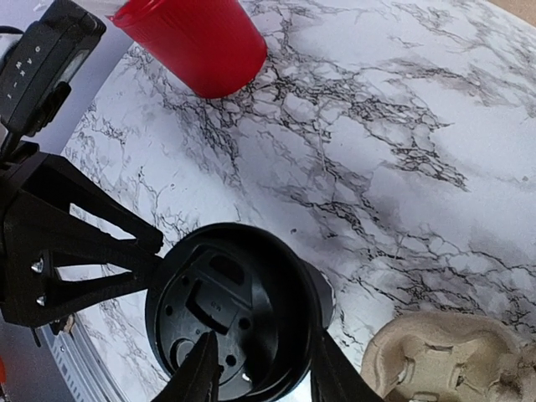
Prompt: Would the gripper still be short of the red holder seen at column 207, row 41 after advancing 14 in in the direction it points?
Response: nope

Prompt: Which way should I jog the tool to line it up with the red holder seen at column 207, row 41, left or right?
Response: left

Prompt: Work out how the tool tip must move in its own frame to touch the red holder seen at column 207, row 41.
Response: 1.9 in to the left, 4.5 in up, 8.3 in forward

